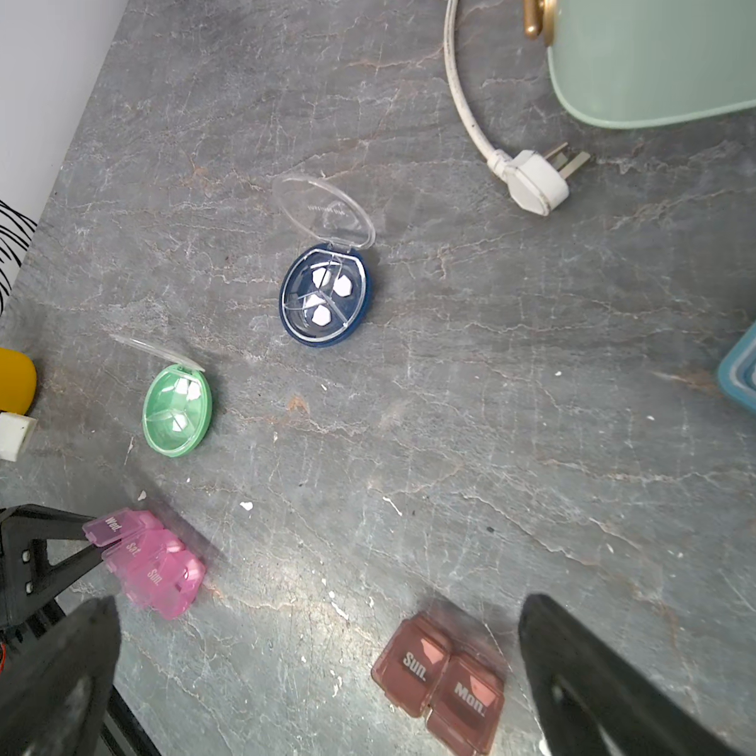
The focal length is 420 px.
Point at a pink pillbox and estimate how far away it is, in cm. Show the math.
Pixel: (152, 567)
Endpoints: (103, 517), (191, 604)
Size in pixels = sqrt((191 - 103)**2 + (604 - 517)**2) = 124 px
True size ~ 9.5 cm
Distance from the camera = focal length * true size / size in pixels = 420 * 9.5 / 124 = 32.2 cm
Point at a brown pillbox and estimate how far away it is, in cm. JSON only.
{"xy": [449, 684], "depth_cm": 20.9}
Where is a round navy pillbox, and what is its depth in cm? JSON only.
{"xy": [325, 294], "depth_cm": 31.1}
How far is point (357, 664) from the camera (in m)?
0.27
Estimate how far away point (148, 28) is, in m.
0.51
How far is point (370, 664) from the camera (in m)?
0.26
